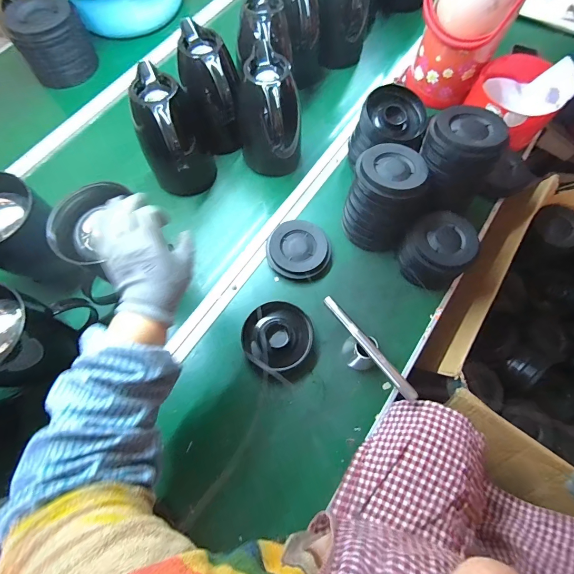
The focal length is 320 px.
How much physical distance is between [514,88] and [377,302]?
598 millimetres

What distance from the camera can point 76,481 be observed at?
280 millimetres

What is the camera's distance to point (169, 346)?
0.554 meters

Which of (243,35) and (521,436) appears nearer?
(521,436)

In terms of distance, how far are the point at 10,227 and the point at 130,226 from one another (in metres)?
0.279

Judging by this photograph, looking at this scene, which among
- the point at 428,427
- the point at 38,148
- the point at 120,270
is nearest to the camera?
the point at 120,270

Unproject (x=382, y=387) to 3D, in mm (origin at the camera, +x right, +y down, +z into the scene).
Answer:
(163, 171, 547)

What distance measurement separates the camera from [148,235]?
35.9cm

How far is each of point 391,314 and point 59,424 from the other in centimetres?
50.9

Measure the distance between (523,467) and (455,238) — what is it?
419mm

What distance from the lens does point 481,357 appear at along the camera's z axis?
0.702m

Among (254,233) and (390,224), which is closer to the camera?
(390,224)

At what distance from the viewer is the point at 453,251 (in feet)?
1.804

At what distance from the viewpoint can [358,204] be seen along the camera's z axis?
563 mm

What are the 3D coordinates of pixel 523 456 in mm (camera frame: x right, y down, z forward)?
(412, 296, 561)

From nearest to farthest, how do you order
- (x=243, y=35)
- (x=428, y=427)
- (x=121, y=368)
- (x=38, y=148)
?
1. (x=121, y=368)
2. (x=428, y=427)
3. (x=243, y=35)
4. (x=38, y=148)

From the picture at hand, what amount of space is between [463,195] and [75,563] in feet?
2.343

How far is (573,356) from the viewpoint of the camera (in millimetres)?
752

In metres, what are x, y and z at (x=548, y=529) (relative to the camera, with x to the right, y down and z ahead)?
(0.398, 0.369, 0.488)

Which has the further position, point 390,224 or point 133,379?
point 390,224

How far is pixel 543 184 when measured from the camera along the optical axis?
0.778 meters

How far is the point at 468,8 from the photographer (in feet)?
1.919

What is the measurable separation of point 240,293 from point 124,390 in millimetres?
306
